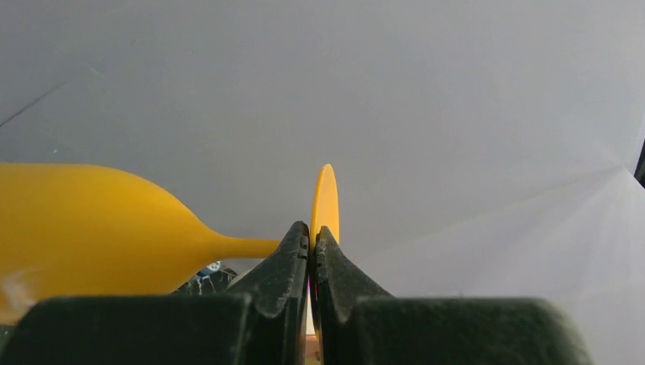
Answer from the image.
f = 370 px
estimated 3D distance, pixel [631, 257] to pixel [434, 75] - 588 mm
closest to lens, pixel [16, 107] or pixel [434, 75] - Pixel [16, 107]
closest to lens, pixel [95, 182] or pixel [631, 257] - Pixel [95, 182]
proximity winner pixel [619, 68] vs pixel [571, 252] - Pixel [619, 68]
